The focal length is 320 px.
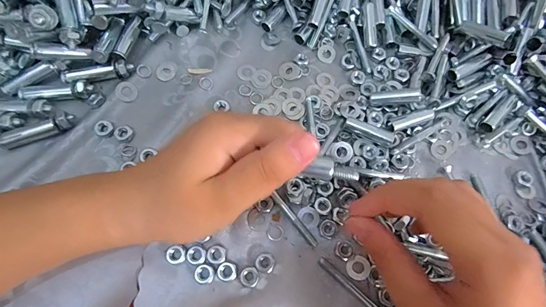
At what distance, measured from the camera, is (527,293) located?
125 millimetres

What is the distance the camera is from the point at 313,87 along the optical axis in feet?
0.917

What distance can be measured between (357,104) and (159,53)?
0.179 meters

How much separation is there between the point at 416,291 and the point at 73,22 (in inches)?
11.87

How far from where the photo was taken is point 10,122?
0.242 metres

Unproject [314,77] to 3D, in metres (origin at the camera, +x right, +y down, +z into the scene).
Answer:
(0.037, -0.067, 0.283)

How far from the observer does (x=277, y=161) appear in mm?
147

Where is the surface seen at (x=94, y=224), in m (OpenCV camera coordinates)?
(-0.094, 0.038, 0.168)

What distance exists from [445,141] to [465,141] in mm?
19

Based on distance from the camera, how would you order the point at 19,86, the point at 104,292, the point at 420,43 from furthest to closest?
the point at 420,43 > the point at 19,86 > the point at 104,292

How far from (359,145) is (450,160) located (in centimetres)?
7.8

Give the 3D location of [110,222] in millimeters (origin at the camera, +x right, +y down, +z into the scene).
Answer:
(-85, 36, 167)

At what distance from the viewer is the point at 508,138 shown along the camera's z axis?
0.271 metres

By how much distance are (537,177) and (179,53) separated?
0.318m

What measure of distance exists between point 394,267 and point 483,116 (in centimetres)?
17.9

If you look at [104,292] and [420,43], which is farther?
[420,43]

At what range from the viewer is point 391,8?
0.945ft

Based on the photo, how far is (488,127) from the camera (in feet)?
0.859

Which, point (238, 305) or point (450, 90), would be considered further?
point (450, 90)

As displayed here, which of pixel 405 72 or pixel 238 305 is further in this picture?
pixel 405 72

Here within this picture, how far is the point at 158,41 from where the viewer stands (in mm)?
282

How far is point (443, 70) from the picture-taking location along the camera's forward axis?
27.5cm

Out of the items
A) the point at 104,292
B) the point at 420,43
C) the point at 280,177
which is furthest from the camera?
the point at 420,43
